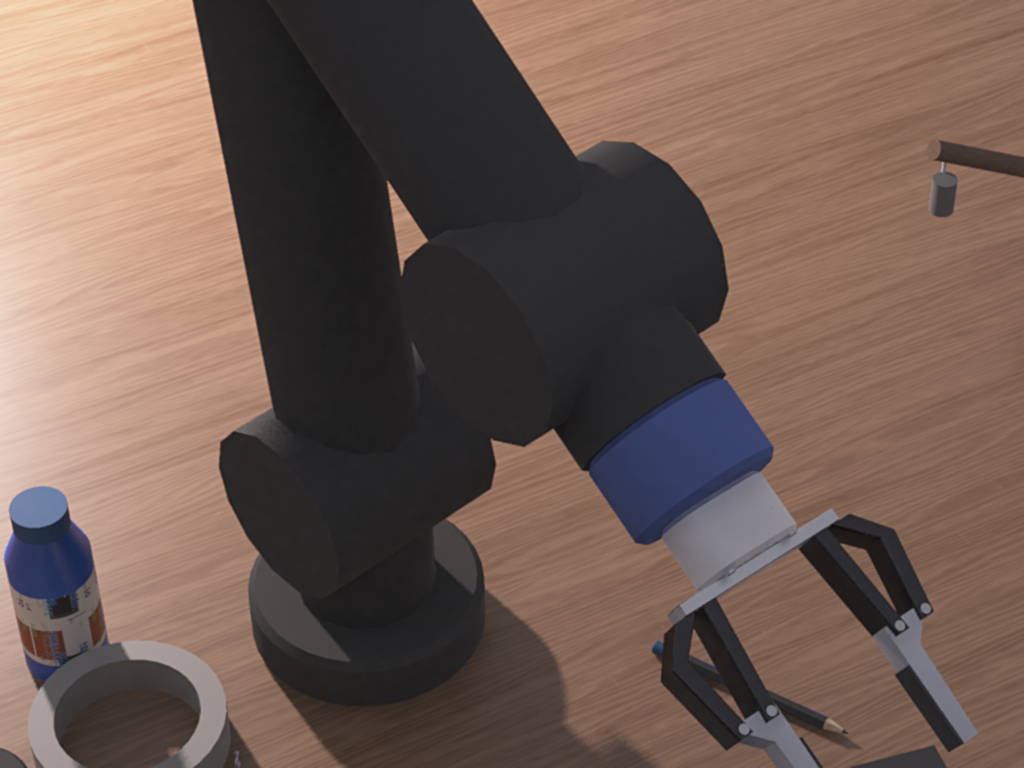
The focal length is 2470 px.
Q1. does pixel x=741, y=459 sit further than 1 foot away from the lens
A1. Yes.

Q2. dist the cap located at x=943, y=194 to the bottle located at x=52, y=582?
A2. 1.7 feet.

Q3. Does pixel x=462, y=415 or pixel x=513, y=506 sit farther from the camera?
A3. Pixel x=513, y=506.

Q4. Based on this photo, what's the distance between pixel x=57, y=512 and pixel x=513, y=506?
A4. 0.9 feet.

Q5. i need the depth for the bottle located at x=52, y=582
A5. 4.2 feet.

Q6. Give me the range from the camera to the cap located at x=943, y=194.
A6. 4.4 feet.

